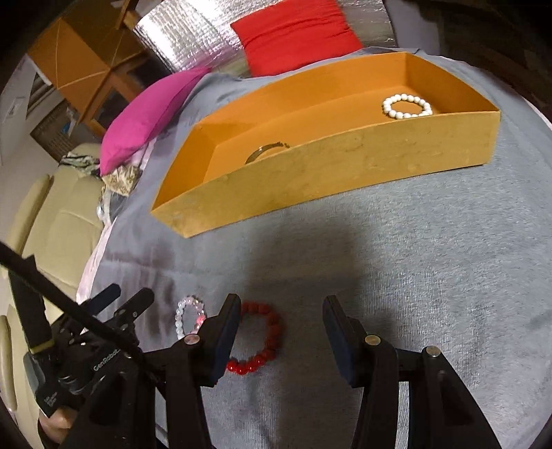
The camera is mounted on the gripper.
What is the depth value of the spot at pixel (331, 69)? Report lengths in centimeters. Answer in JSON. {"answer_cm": 22.0}
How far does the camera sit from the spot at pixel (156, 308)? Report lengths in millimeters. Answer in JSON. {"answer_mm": 227}
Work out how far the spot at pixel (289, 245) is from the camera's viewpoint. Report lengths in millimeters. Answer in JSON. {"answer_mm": 180}
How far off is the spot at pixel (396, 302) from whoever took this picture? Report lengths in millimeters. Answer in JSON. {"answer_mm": 122}
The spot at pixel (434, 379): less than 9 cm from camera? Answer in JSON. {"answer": true}
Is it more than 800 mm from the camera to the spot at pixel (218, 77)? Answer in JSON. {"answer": false}
